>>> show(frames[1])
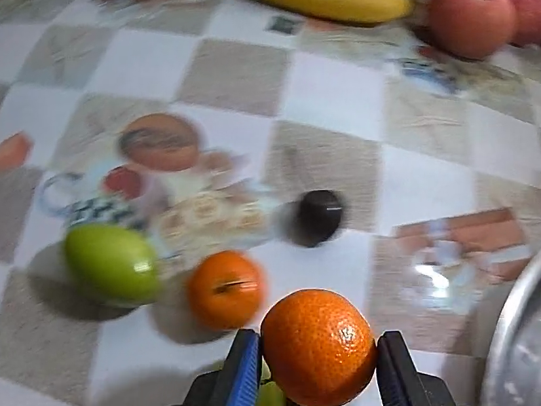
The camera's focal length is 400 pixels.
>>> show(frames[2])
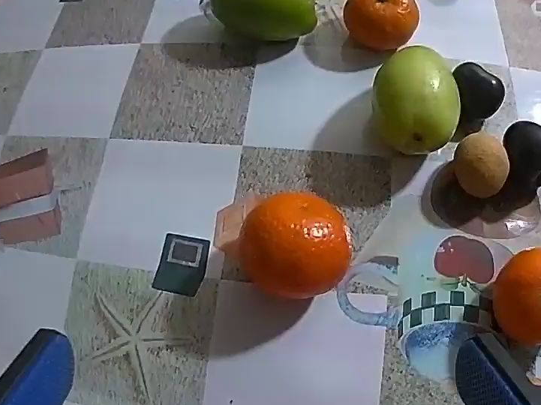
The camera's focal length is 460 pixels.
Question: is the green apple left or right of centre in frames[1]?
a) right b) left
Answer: b)

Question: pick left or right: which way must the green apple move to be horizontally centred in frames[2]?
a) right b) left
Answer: b)

